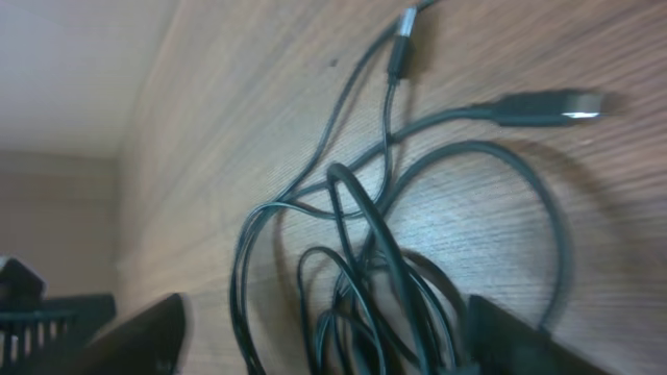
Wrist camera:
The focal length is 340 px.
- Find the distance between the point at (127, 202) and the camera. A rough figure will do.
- 27 inches
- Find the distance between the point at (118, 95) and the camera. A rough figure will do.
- 25 inches
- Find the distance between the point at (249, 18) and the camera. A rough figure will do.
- 12 inches
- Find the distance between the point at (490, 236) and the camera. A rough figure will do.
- 5 inches
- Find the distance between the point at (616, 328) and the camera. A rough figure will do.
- 4 inches
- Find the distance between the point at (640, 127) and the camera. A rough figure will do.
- 4 inches
